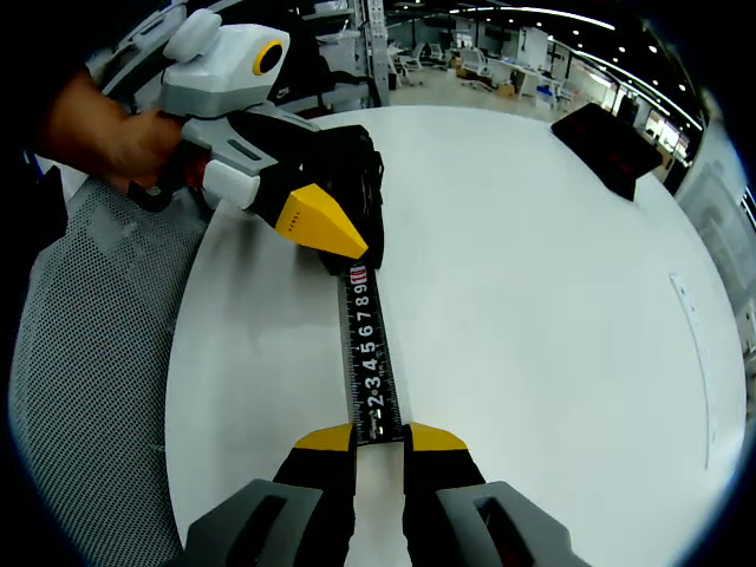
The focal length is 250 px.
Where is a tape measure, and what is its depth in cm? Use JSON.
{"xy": [371, 390], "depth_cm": 11.3}
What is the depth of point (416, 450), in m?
0.081
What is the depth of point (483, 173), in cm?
24.4
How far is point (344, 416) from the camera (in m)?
0.133
